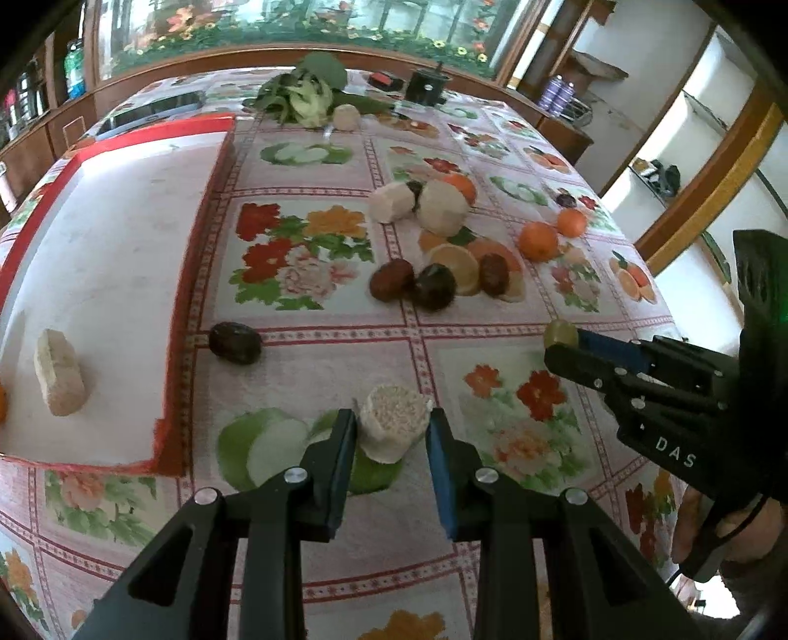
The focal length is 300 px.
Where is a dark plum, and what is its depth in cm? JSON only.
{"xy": [434, 286], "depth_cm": 16.4}
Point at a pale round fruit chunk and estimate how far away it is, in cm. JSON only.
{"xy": [392, 426], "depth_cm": 10.5}
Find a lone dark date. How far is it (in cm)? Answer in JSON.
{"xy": [235, 342], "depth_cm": 12.5}
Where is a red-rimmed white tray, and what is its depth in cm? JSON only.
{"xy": [187, 276], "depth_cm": 12.3}
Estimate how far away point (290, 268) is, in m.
0.168
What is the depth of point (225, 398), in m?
0.124
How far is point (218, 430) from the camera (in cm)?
11.6
